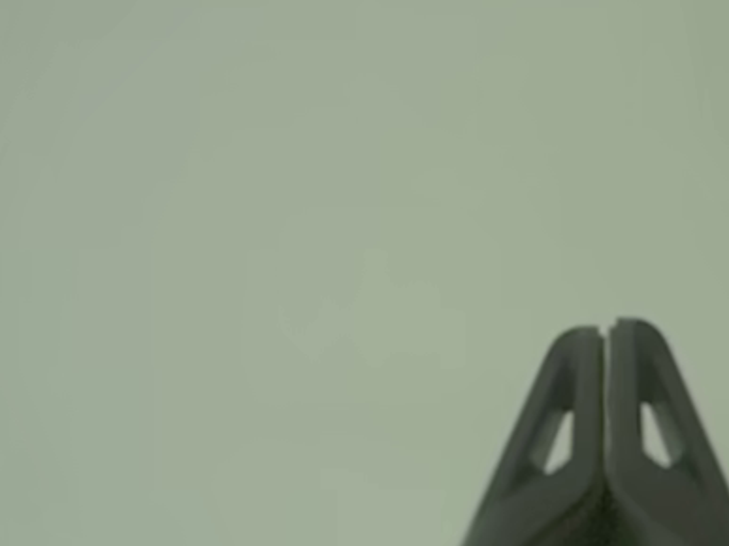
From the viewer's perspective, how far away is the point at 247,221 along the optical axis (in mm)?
605

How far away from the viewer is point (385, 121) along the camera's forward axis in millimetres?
575

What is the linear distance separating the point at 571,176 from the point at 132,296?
29.2cm

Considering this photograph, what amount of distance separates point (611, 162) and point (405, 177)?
0.132m

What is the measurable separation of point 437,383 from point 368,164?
0.180 meters

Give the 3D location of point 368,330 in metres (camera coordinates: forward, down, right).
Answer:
(0.654, 0.040, 0.006)

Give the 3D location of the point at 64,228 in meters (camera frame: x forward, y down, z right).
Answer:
(0.606, -0.026, -0.175)

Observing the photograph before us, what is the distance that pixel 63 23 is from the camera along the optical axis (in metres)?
0.539

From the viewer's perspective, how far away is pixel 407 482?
2.366 ft

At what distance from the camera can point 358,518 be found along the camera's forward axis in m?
0.741

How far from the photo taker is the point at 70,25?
54.0cm

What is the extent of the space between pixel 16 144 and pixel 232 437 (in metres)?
0.247

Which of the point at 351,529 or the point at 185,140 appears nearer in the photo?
the point at 185,140

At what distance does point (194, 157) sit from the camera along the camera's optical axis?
0.583 metres

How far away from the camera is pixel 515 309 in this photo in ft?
2.118

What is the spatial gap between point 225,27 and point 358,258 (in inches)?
6.57

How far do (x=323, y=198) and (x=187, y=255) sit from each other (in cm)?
9.2

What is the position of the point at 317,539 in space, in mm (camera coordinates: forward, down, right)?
(751, 213, -34)

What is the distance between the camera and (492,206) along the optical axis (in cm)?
60.3
